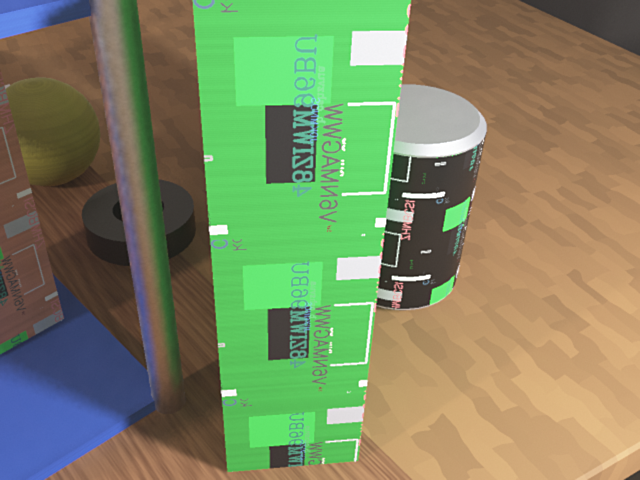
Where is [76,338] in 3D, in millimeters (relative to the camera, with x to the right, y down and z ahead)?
(-128, 52, 375)

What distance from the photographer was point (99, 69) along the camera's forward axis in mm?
240

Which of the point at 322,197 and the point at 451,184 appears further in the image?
the point at 451,184

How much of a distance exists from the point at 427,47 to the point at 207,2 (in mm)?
560

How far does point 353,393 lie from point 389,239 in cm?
10.4

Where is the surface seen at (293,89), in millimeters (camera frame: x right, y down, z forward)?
(-8, -44, 210)

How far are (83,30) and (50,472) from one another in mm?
527

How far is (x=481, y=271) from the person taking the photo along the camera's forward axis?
0.442 meters

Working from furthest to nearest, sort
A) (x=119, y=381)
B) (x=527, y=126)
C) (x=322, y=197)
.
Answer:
(x=527, y=126) → (x=119, y=381) → (x=322, y=197)

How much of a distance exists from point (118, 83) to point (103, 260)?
21.7 cm

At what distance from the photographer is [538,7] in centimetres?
81.7

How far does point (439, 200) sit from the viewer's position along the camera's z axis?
1.186ft

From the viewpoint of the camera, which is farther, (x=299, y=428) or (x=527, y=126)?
(x=527, y=126)

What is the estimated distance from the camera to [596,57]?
0.714m

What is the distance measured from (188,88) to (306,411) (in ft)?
1.312

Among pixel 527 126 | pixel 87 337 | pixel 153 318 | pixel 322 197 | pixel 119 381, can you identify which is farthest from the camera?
pixel 527 126

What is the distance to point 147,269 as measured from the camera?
0.291 m

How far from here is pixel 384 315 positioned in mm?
408

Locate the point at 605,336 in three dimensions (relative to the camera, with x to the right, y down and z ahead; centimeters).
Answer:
(16.1, 5.4, 40.1)

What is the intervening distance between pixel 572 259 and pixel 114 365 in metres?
0.286

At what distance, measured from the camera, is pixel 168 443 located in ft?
1.094

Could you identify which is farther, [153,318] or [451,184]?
[451,184]

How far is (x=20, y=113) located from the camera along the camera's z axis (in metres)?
0.448
